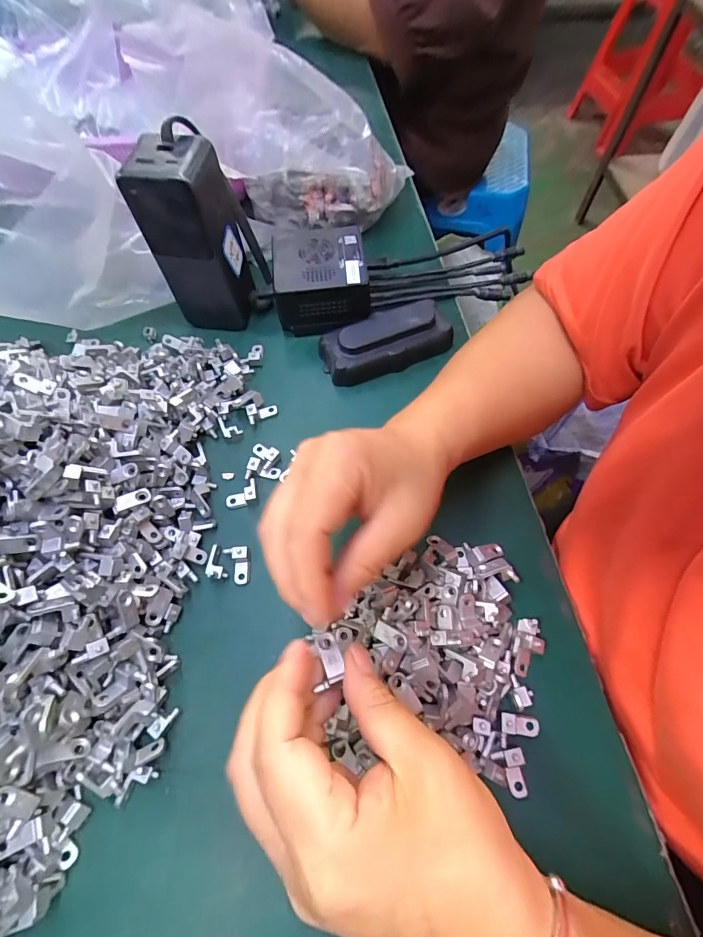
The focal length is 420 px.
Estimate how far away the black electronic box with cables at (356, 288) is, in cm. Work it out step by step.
Edges: (273, 276), (532, 276)
Real size: about 22.8 cm
Size in pixels = 532 - 273 = 259 px
Distance from the camera = focal length * real size / size in pixels = 420 * 22.8 / 259 = 37.0 cm
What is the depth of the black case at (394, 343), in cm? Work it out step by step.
Edges: (324, 368), (445, 320)
Real size: about 10.9 cm
Size in pixels = sqrt((445 - 324)^2 + (368 - 320)^2) = 130 px
Distance from the camera = focal length * real size / size in pixels = 420 * 10.9 / 130 = 35.2 cm
